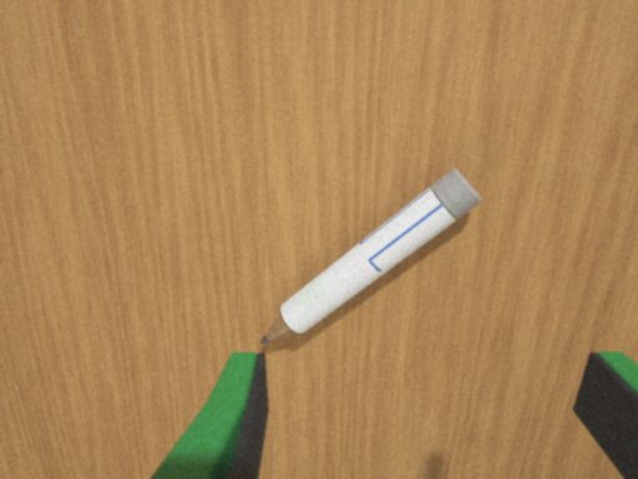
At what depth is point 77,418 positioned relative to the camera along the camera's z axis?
0.874 ft

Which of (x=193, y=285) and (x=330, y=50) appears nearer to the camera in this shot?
(x=330, y=50)

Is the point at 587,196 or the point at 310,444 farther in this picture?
the point at 310,444

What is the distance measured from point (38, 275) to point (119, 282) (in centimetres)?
5.4

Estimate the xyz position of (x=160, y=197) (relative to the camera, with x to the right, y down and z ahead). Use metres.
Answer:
(-0.080, -0.021, 0.202)

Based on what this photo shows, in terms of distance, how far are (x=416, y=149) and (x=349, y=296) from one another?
0.228 ft

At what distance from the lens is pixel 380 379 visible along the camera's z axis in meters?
0.207

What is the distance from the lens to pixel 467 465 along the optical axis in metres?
0.211

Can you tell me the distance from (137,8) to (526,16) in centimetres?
15.8

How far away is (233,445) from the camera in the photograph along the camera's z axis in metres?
0.077

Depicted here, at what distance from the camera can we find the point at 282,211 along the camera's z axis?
0.624 feet

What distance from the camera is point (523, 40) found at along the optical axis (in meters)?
0.149

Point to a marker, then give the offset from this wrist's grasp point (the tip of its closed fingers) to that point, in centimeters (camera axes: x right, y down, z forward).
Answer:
(376, 255), offset (-0.1, -2.8, 6.9)

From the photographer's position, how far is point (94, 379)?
252 millimetres

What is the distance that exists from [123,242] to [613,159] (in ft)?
0.745

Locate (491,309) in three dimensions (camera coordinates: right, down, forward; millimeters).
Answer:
(78, 32, 183)

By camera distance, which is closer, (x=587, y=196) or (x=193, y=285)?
(x=587, y=196)

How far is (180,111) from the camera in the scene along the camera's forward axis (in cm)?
18.6
